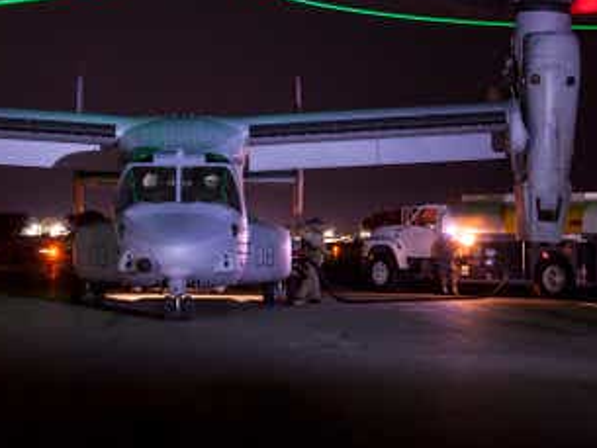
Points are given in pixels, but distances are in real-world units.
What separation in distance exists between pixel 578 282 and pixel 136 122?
13.3 meters

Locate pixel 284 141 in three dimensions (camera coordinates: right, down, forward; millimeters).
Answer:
(-286, -1711, 29311)

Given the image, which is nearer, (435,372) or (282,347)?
(435,372)

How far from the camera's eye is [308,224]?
94.7 feet

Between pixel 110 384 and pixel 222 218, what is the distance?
9560 mm

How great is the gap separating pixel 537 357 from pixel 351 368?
9.53 ft

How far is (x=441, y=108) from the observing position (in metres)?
29.3

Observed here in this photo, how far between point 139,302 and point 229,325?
23.4 feet

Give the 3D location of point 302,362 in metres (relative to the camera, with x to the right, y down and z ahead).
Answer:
(0.04, 1.56, 15.91)

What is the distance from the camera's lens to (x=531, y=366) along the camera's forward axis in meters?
15.8

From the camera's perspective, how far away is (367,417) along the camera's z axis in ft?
37.0

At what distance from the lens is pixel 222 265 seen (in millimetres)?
22364

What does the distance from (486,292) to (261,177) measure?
373 inches

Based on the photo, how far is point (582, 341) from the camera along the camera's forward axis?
19.7 meters

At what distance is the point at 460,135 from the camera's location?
2977cm

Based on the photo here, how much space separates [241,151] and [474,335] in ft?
24.5

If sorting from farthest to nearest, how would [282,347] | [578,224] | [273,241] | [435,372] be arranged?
[578,224]
[273,241]
[282,347]
[435,372]

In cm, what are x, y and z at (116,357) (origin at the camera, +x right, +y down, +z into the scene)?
(-208, 152, 1615)

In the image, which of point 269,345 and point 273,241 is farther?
point 273,241

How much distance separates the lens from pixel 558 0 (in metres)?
28.4

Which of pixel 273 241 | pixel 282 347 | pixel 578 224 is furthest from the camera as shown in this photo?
pixel 578 224

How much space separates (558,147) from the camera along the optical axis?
94.4 feet

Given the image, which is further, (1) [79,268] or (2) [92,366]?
(1) [79,268]
